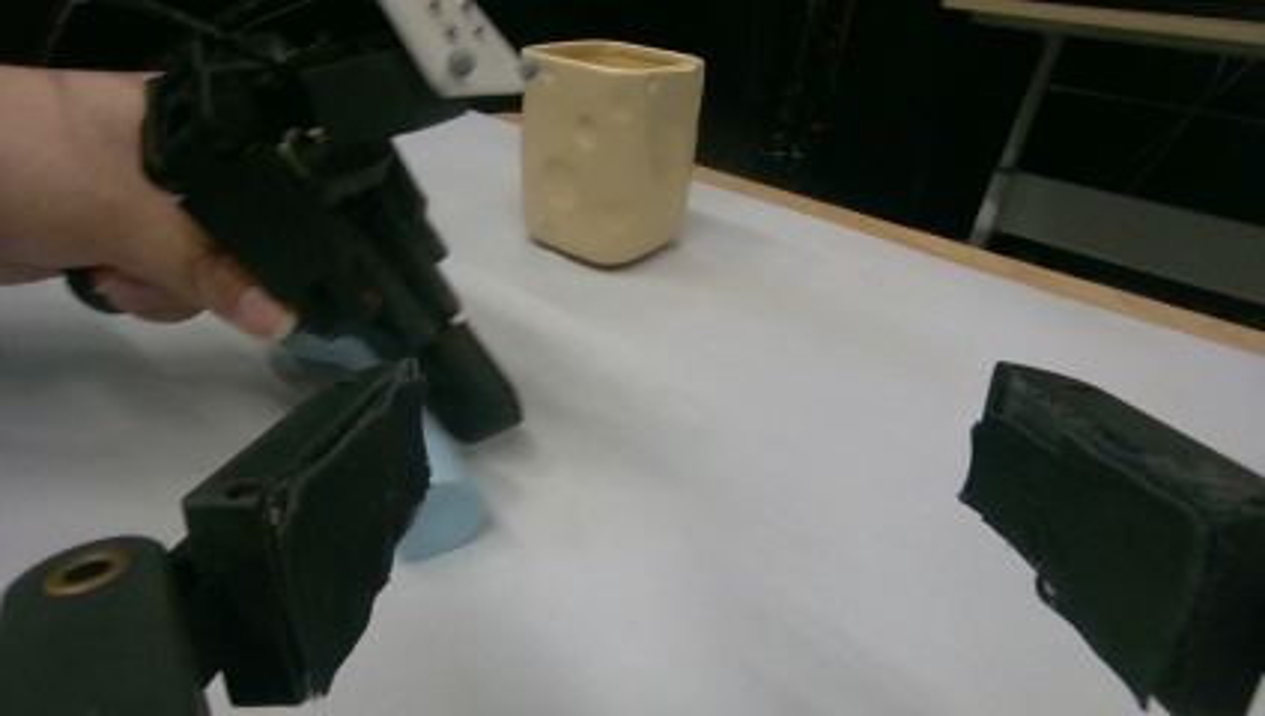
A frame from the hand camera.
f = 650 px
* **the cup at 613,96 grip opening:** 0.097 meters.
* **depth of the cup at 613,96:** 0.324 meters.
